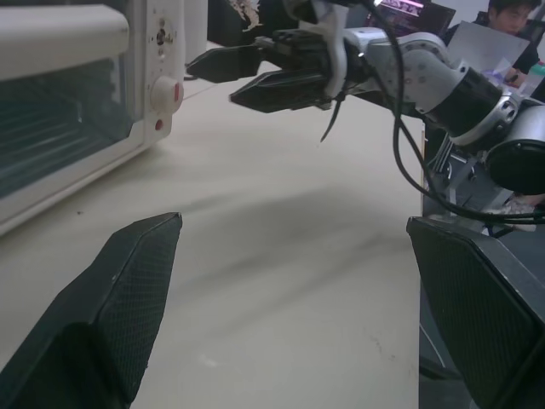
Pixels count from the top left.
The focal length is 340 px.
Input: which is deeper the red button near (158, 124) or the surface at (528, 139)
Output: The red button near (158, 124)
Input: Depth estimate for the surface at (425, 72), please.
Output: ~309 mm
Input: Is distance camera to the surface at (334, 244) smaller than 460 mm?
Output: Yep
Input: is the surface at (25, 215) closer than 500 mm to the camera
Output: Yep
Input: Give me the depth of the surface at (101, 267).
Output: ~66 mm
Input: What distance separates the surface at (527, 110) from the camera?
Output: ~322 mm
Input: quick q: the surface at (324, 236) under 200 mm from the cam?
Output: Nope
